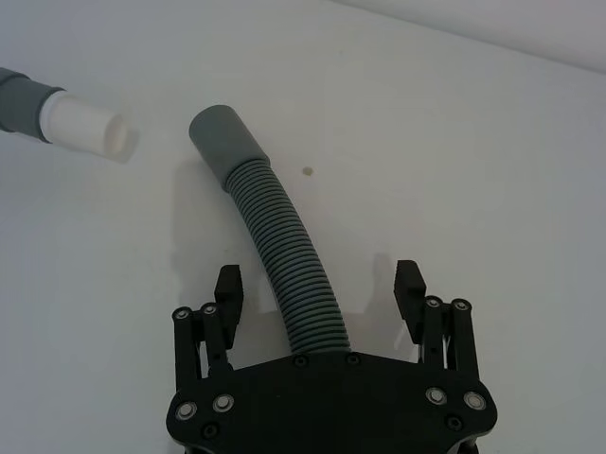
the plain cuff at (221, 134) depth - 181mm
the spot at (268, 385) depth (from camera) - 107mm
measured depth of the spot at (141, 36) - 227mm
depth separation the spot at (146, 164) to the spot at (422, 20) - 73mm
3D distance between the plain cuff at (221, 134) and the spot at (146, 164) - 44mm
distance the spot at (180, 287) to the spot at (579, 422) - 183mm
